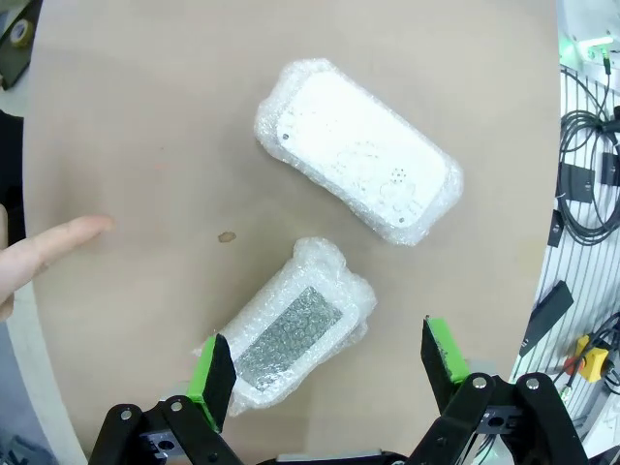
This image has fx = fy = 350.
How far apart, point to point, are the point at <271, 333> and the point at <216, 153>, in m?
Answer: 0.165 m
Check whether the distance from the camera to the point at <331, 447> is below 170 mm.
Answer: no
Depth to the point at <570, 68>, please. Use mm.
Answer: 431 mm
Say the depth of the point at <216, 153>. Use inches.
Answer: 11.8 in
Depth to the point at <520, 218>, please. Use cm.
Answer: 33.4 cm
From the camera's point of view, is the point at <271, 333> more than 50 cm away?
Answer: no
